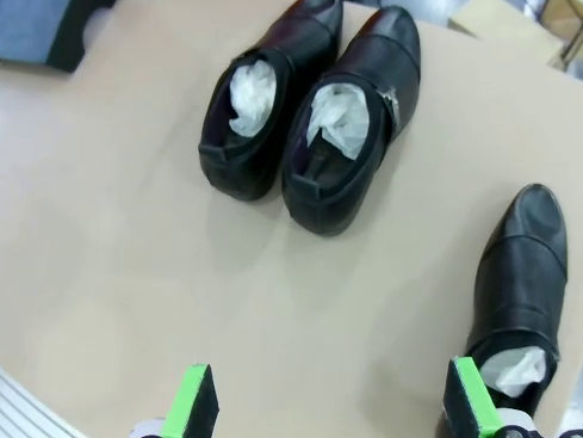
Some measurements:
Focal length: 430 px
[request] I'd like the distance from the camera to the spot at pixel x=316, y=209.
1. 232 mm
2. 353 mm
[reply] 2
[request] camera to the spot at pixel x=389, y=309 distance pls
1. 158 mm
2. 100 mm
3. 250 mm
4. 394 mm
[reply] 4
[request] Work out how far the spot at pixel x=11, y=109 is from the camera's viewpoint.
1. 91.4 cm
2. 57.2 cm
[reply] 2
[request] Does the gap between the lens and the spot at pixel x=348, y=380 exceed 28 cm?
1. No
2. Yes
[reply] 2
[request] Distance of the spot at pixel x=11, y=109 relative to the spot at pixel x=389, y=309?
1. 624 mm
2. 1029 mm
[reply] 1
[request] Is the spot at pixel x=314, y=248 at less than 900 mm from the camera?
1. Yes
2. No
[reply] 1
